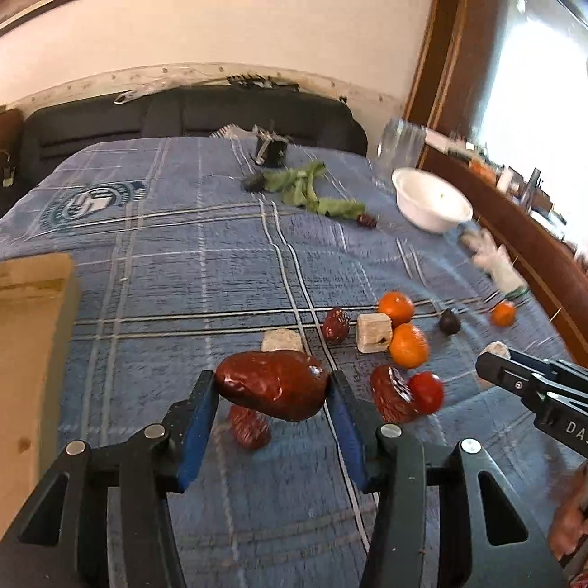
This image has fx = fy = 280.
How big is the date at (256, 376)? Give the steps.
True size ~ 4.7 cm
Edge pixels: (216, 366), (326, 394)
Size in the image = sqrt((326 - 216)**2 + (394 - 366)**2) = 114 px
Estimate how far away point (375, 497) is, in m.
0.126
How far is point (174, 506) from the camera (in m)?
0.111
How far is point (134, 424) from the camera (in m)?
0.138
